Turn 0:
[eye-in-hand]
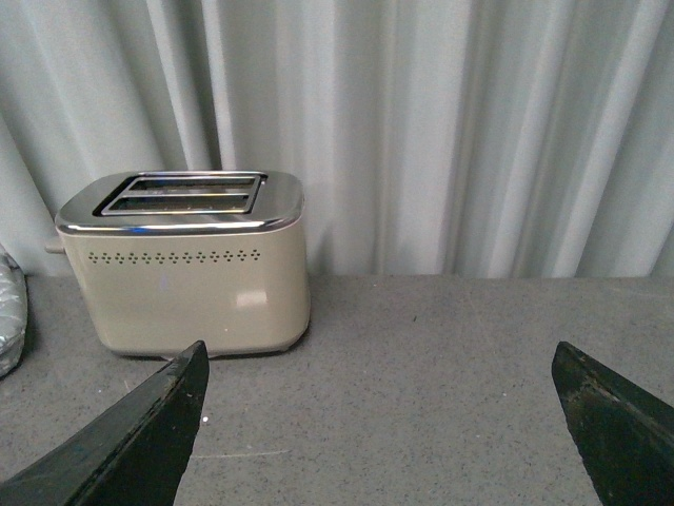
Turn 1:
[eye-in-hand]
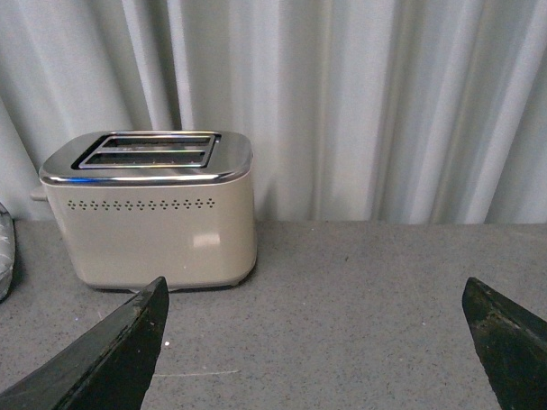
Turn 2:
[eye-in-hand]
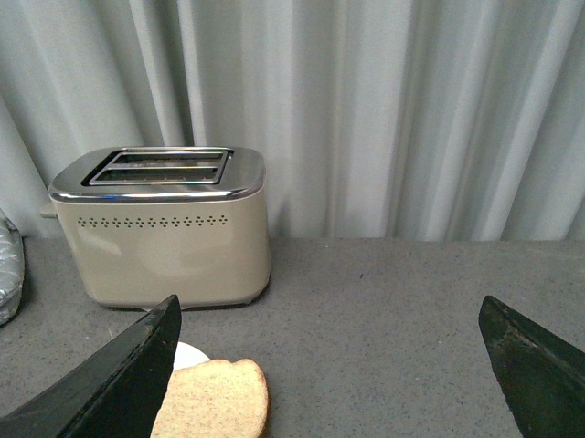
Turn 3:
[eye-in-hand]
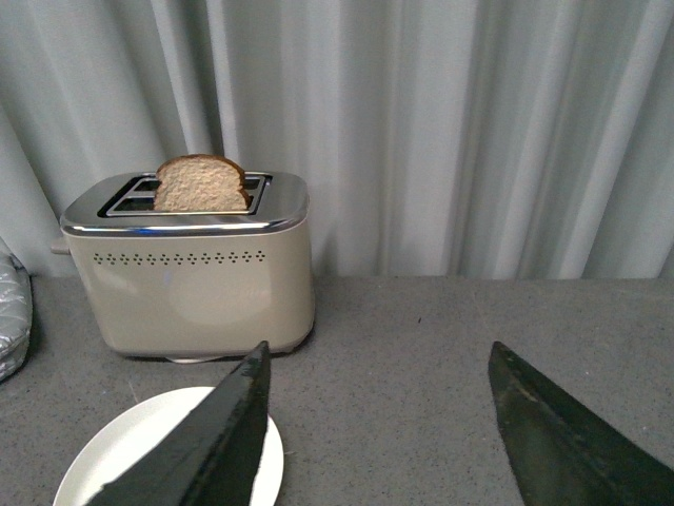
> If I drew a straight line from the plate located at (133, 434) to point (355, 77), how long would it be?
47.3 centimeters
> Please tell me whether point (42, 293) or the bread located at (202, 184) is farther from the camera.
point (42, 293)
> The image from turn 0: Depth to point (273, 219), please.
41.5 centimeters
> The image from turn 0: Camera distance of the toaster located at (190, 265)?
41.9 centimeters
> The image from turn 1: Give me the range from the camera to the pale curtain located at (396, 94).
57.6 centimeters
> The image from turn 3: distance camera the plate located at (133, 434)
40.7 centimeters
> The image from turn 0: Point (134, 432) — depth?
6.9 centimeters
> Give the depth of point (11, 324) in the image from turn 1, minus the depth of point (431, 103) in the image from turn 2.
-11.9 centimeters
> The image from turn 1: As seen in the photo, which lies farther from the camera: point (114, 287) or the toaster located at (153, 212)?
point (114, 287)
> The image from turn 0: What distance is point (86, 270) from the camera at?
42.1 centimeters
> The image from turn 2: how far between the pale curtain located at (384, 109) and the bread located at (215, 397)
44.1 centimeters
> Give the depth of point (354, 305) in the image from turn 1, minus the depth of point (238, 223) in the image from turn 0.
7.4 centimeters
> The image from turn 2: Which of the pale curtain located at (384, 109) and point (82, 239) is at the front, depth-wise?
point (82, 239)
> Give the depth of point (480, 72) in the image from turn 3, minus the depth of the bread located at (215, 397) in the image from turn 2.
17.4 centimeters
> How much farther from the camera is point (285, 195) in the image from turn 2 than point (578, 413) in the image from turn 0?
54.8 centimeters
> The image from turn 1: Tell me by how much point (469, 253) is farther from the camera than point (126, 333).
49.3 centimeters
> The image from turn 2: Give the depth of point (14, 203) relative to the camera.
61.4 centimeters
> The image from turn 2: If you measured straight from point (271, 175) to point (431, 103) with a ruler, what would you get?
28.8 centimeters
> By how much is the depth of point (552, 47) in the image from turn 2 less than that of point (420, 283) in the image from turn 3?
15.4 centimeters
